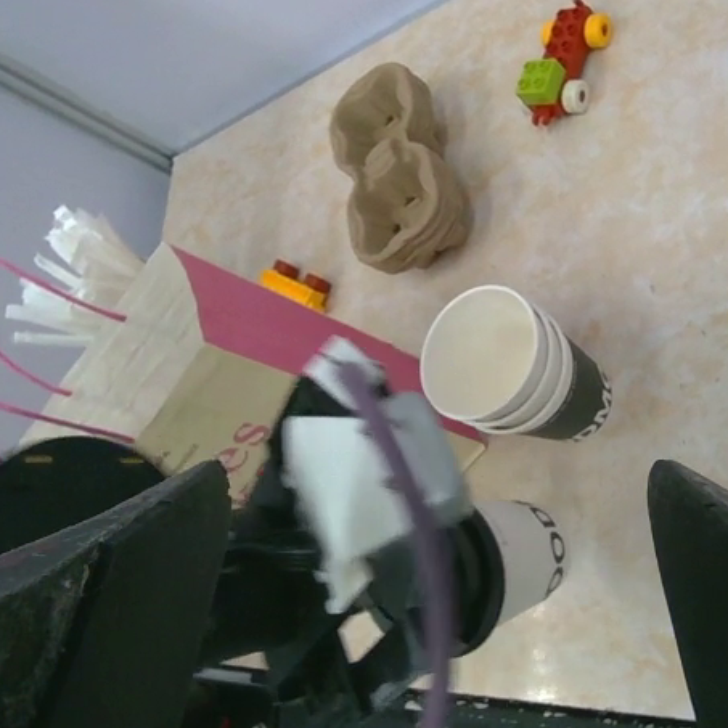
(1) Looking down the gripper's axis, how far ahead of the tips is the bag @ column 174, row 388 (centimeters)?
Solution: I'd say 16.6 cm.
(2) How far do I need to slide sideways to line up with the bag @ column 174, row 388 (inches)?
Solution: About 6.0 in to the left, I think.
